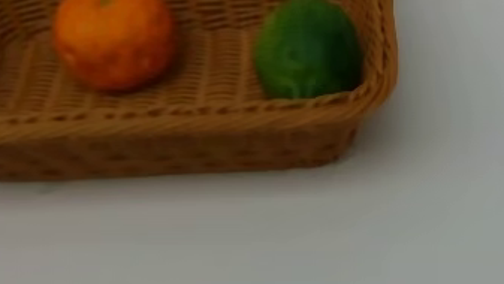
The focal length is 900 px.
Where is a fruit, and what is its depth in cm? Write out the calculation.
Pixel: (112, 32)
Edge pixels: (54, 35), (175, 35)
Apparent span = 175 − 54 = 121 px
Actual span ≈ 7.1 cm
Depth = focal length × actual span ÷ apparent span = 900 × 7.1 ÷ 121 = 52.8 cm
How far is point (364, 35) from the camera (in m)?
0.555
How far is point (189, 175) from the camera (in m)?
0.542
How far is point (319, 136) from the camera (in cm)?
50.7
